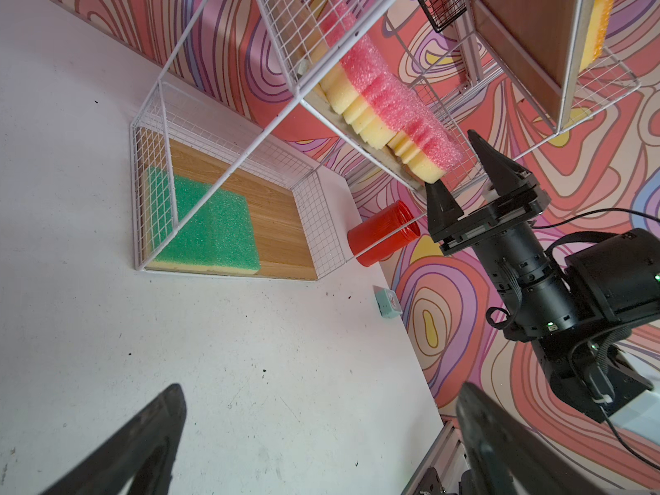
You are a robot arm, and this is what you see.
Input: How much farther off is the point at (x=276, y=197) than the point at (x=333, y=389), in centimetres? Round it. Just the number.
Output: 9
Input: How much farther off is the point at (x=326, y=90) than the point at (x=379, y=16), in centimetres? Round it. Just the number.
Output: 4
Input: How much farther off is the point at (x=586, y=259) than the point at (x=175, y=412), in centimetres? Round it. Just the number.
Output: 19
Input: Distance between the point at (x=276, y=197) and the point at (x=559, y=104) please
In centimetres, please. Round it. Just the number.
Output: 41
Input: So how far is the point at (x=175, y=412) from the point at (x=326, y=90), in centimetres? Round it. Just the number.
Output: 18
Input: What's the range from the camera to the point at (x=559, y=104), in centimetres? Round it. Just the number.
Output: 29
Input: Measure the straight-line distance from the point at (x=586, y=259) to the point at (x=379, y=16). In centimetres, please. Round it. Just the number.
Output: 28
